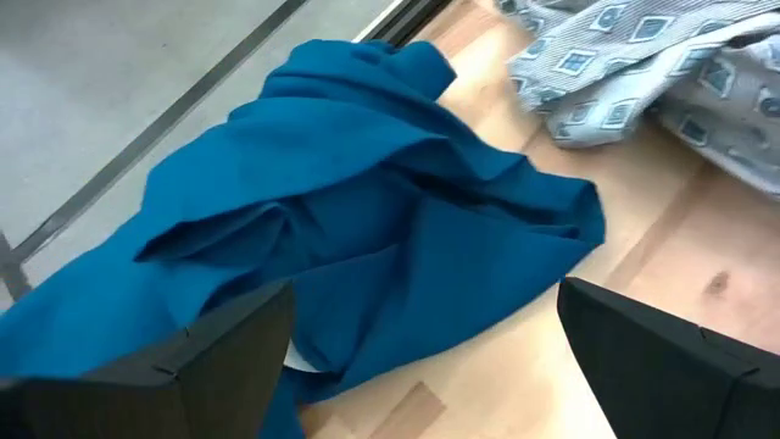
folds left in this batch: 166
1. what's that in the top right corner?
a crumpled grey patterned cloth
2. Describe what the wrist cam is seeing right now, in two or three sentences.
Two pieces of crumpled fabric are lying on a light wooden surface, one plain blue and one grey with a diamond-like pattern. The dark gripper fingers come in from the bottom left and bottom right. A grey surface with a dark strip across it is visible at the upper left.
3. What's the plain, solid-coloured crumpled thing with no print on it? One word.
cloth
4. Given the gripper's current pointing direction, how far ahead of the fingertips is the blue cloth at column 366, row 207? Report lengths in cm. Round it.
12cm
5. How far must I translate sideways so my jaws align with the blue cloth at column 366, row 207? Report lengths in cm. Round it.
left by 3cm
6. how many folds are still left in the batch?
166 folds
